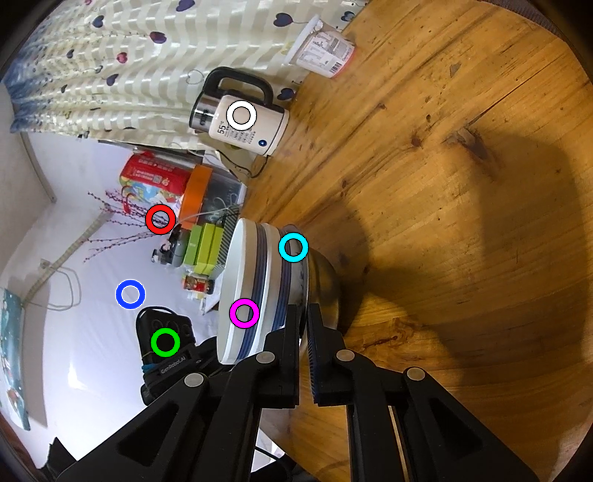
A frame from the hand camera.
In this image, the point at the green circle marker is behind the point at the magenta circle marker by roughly 0.107 m.
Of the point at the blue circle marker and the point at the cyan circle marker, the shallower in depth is the point at the cyan circle marker.
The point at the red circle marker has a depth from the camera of 1.053 m.
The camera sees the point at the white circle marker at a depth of 0.463 m.
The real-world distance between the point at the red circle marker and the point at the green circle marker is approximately 1.033 m.
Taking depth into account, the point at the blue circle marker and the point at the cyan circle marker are 1.408 m apart.
